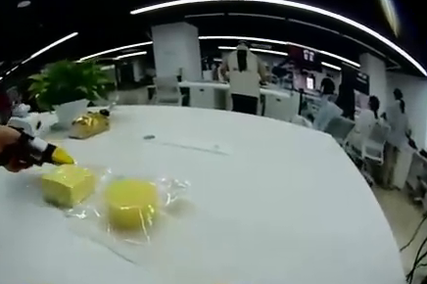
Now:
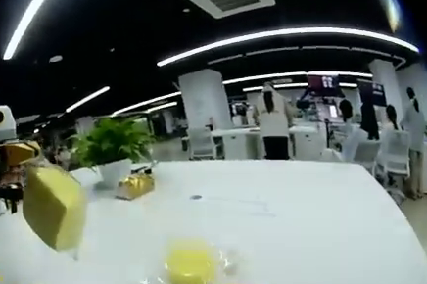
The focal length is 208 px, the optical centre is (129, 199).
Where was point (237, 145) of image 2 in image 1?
[205, 98]
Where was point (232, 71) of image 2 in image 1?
[210, 28]
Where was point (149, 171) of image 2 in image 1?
[107, 113]
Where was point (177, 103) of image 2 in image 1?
[147, 52]
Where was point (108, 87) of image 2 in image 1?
[76, 33]
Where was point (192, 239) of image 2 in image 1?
[138, 176]
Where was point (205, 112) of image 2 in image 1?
[175, 63]
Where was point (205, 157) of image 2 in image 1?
[169, 104]
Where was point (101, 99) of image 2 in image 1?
[68, 44]
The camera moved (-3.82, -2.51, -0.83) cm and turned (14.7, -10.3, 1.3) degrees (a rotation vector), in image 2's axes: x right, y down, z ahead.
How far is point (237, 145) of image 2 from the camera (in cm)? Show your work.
In image 1: (205, 98)
Lens distortion: too large to triangulate
Estimated depth ≈ 273.4 cm
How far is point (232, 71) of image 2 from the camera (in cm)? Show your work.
In image 1: (210, 28)
Lens distortion: too large to triangulate
Estimated depth ≈ 458.4 cm
